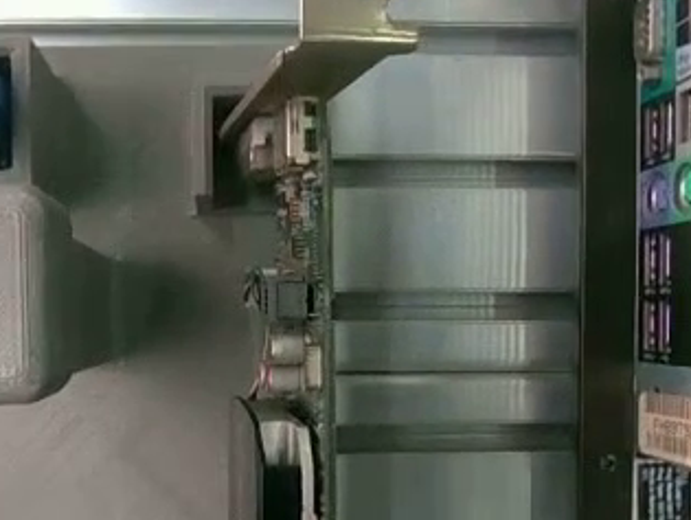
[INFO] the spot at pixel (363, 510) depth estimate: 0.26 m.
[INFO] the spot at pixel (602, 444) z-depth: 0.25 m.
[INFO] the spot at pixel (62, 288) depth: 0.11 m.
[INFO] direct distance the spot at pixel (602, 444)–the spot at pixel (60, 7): 0.20 m.
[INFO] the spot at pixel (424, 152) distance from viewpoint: 0.26 m.
